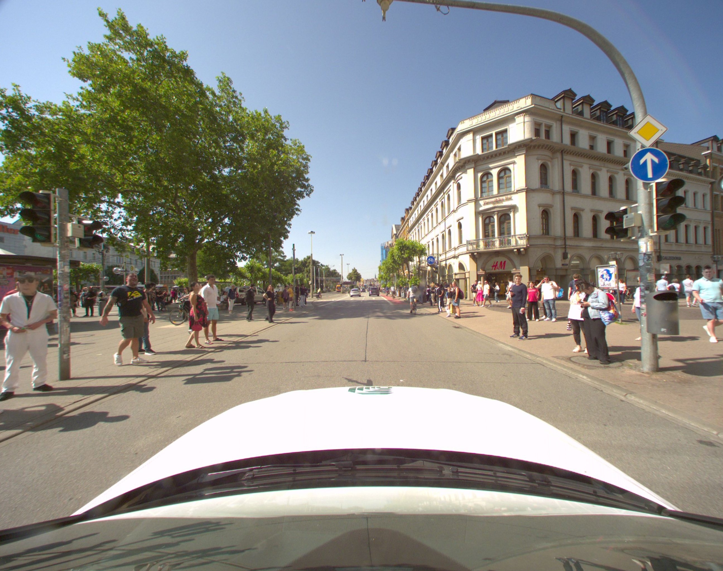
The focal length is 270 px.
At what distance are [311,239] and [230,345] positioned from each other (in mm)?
45011

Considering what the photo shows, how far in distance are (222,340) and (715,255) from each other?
5050 centimetres

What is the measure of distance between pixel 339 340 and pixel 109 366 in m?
4.97

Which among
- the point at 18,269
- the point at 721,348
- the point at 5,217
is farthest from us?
the point at 5,217

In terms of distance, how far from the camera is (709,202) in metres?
31.3

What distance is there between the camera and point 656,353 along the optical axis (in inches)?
223

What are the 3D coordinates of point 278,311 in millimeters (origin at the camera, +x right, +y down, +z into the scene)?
(-5683, 1776, 17437)

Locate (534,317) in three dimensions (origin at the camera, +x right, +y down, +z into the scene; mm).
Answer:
(7017, 1399, 11296)

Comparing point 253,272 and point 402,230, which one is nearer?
point 253,272

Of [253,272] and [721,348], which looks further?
[253,272]

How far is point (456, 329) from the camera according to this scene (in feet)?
33.0

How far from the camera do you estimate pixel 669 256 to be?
2843cm

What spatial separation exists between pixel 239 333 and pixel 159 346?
2.33 meters

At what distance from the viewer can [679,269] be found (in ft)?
96.9

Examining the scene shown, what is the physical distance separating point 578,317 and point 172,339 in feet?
35.7

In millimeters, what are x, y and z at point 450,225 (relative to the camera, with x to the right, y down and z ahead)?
(9073, -6274, 29341)

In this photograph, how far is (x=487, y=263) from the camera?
24.7 meters

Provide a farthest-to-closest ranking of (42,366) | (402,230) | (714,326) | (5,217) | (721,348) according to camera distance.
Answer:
1. (402,230)
2. (5,217)
3. (714,326)
4. (721,348)
5. (42,366)

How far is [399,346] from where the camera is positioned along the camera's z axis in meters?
6.92

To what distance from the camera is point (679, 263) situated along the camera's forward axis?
95.4 ft

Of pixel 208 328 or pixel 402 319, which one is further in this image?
pixel 402 319

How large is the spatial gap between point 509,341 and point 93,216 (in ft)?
85.8

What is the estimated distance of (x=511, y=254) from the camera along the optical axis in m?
23.0
